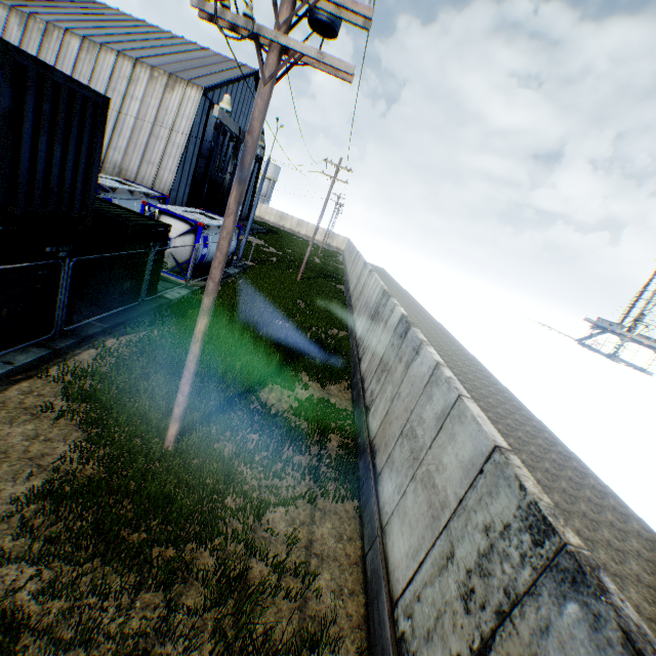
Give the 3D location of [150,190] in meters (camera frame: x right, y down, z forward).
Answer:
(-11.45, -8.87, 21.11)

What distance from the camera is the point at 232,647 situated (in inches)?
158

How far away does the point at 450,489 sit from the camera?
14.3 feet

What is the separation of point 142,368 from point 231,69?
37.2 meters

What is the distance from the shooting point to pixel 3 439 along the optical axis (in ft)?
18.9

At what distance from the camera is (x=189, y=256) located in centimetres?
1634

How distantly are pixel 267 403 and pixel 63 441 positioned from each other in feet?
14.6

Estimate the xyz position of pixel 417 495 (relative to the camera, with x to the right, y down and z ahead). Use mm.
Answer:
(1398, 2613, 5113)

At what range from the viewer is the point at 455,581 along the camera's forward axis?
3670 millimetres

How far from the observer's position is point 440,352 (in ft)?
76.9

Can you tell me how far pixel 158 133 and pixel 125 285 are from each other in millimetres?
23103

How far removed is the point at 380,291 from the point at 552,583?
11990 mm

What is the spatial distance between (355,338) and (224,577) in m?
11.8

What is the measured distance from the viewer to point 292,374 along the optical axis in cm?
1179

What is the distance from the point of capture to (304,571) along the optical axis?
526cm

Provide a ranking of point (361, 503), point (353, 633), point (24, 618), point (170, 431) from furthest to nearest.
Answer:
point (361, 503) → point (170, 431) → point (353, 633) → point (24, 618)

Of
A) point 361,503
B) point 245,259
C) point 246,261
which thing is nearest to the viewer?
point 361,503

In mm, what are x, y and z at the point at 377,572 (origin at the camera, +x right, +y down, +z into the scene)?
(814, 4003, 5371)

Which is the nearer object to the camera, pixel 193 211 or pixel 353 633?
pixel 353 633

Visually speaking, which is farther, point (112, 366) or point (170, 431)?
point (112, 366)

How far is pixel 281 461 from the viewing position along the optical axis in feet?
25.1

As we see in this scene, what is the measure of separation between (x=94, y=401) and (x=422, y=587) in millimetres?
7237
